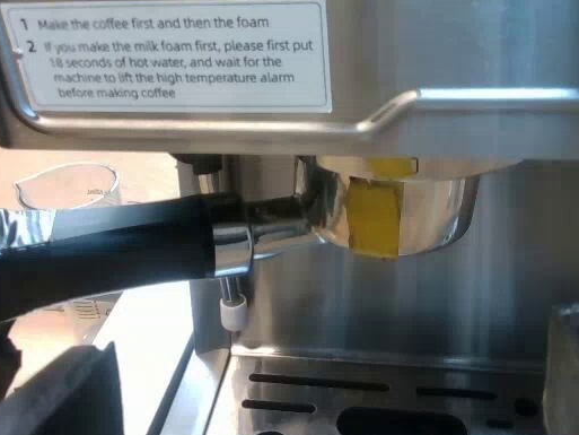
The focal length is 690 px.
Q: How far apart, point to point, are the spot at pixel x=519, y=153 and the spot at pixel x=297, y=130 (centimeters)?
A: 5.0 cm
Q: What depth does the camera see the instruction sticker at x=167, y=55 at (centimeters)?
A: 15.1 cm
Q: Estimate the distance that separates the steel coffee machine at x=398, y=61 and the instruction sticker at x=167, y=55. Answer in centimeters.
A: 5.0 cm
Q: Which one's further back, the spot at pixel x=279, y=202 or the spot at pixel x=519, y=153?
A: the spot at pixel x=279, y=202
Q: Check: the steel coffee machine at x=398, y=61 nearer than 10 cm to camera? Answer yes or no.
A: no
Q: Please tell me the depth of the spot at pixel x=199, y=167 as seen from the camera. Answer in centimeters.
A: 28.1 cm
